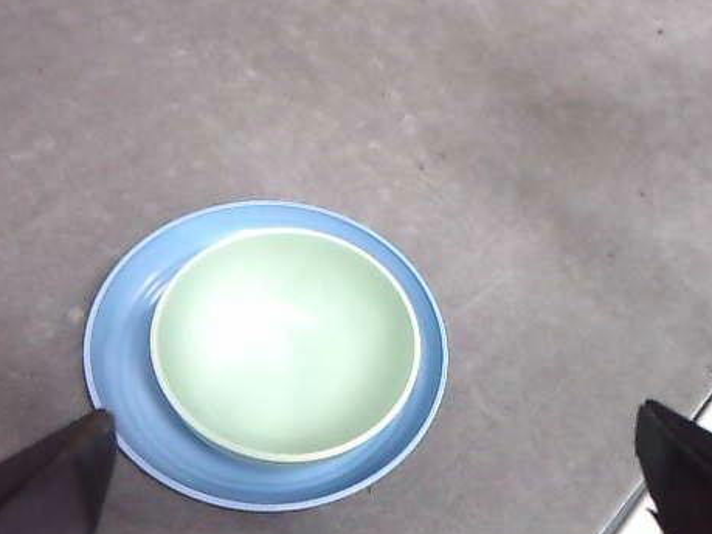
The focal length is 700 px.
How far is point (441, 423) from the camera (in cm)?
41.3
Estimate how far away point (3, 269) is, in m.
0.42
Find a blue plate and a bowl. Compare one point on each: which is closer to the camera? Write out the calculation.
Blue plate: at (158, 441), depth: about 37.0 cm
Bowl: at (286, 332), depth: about 41.8 cm
Depths: 37.0 < 41.8
Closer: blue plate
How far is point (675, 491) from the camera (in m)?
0.11
